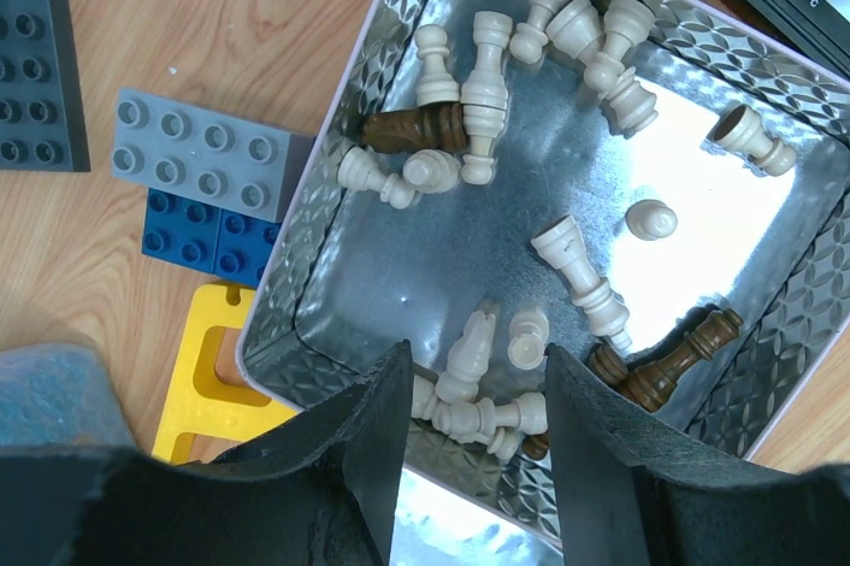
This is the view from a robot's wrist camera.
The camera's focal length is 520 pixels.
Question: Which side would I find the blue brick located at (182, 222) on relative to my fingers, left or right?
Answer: Confirmed: left.

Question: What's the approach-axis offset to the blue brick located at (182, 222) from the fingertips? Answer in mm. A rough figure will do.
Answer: About 70 mm along the axis.

